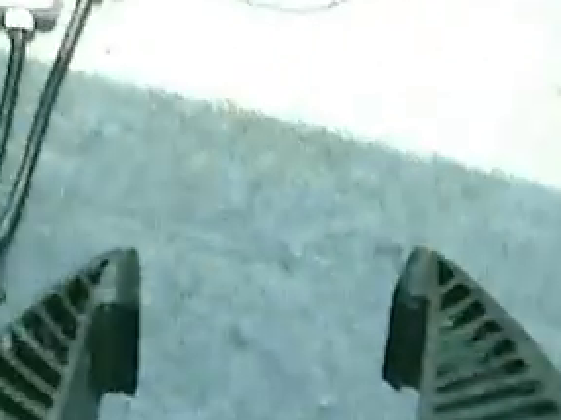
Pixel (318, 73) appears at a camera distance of 0.358 m.
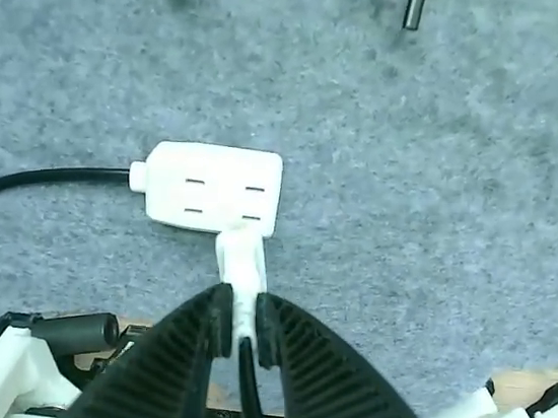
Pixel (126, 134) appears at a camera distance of 0.174 m.
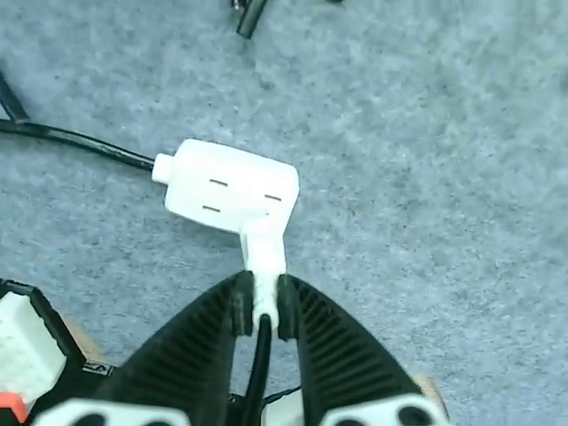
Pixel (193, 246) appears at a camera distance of 0.189 m.
